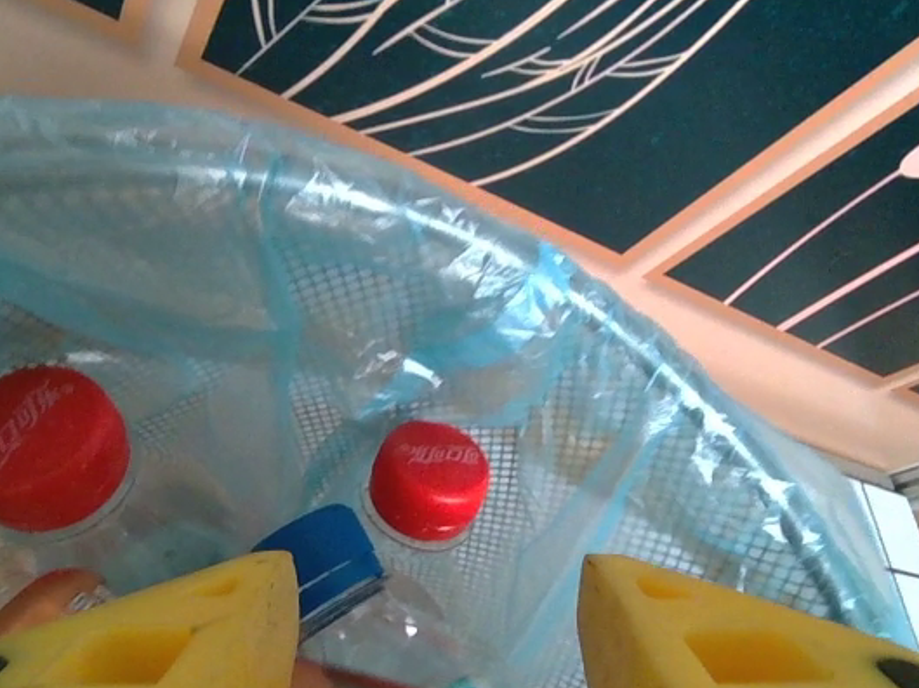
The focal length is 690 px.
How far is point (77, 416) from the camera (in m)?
0.131
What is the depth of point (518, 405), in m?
0.169
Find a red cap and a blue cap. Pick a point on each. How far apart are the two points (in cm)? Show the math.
Red cap: pixel (39, 449), depth ≈ 12.6 cm
Blue cap: pixel (339, 570), depth ≈ 15.6 cm
Gap in the image plane ≈ 6.1 cm
Depth gap = 15.6 - 12.6 = 3.0 cm
Total distance = sqrt(gap in the image plane^2 + depth gap^2) = sqrt(6.1^2 + 3.0^2) = 6.8 cm
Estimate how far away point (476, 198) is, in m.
0.450
